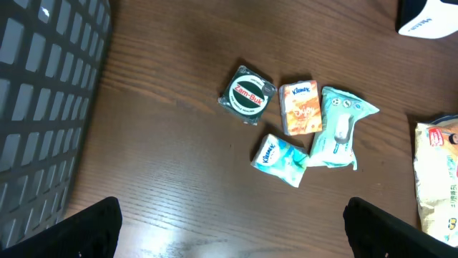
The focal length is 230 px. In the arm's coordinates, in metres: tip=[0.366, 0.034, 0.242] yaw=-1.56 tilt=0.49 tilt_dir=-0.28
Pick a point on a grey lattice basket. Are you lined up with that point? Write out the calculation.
Grey lattice basket: at (56, 31)
Spot straight below the gripper: (203, 155)
Error right in the picture ≈ -0.121 m
Error up in the picture ≈ 0.110 m
Picture right, in the arm's axes = (cos(yaw), sin(yaw)) = (cos(-1.56), sin(-1.56)) = (0.011, -1.000)
Picture up, in the arm's axes = (-sin(yaw), cos(yaw)) = (1.000, 0.011)
Move = error right × picture right + error up × picture up = -0.121 × (0.011, -1.000) + 0.110 × (1.000, 0.011) = (0.109, 0.122) m
Goal = tip + move = (0.366, 0.034) + (0.109, 0.122) = (0.475, 0.156) m
Distance to move = √(0.109² + 0.122²) = 0.164 m
Lined up (within 0.02 m)? 0.164 ≥ 0.02, so no
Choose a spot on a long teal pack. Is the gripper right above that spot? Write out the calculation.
Long teal pack: at (346, 108)
Spot straight below the gripper: (203, 155)
Error right in the picture ≈ 0.202 m
Error up in the picture ≈ 0.069 m
Picture right, in the arm's axes = (cos(yaw), sin(yaw)) = (cos(-1.56), sin(-1.56)) = (0.011, -1.000)
Picture up, in the arm's axes = (-sin(yaw), cos(yaw)) = (1.000, 0.011)
Move = error right × picture right + error up × picture up = 0.202 × (0.011, -1.000) + 0.069 × (1.000, 0.011) = (0.071, -0.201) m
Goal = tip + move = (0.366, 0.034) + (0.071, -0.201) = (0.437, -0.167) m
Distance to move = √(0.071² + (-0.201)²) = 0.213 m
Lined up (within 0.02 m)? 0.213 ≥ 0.02, so no
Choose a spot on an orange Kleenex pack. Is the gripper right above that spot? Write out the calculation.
Orange Kleenex pack: at (299, 101)
Spot straight below the gripper: (203, 155)
Error right in the picture ≈ 0.132 m
Error up in the picture ≈ 0.078 m
Picture right, in the arm's axes = (cos(yaw), sin(yaw)) = (cos(-1.56), sin(-1.56)) = (0.011, -1.000)
Picture up, in the arm's axes = (-sin(yaw), cos(yaw)) = (1.000, 0.011)
Move = error right × picture right + error up × picture up = 0.132 × (0.011, -1.000) + 0.078 × (1.000, 0.011) = (0.079, -0.131) m
Goal = tip + move = (0.366, 0.034) + (0.079, -0.131) = (0.445, -0.097) m
Distance to move = √(0.079² + (-0.131)²) = 0.153 m
Lined up (within 0.02 m)? 0.153 ≥ 0.02, so no
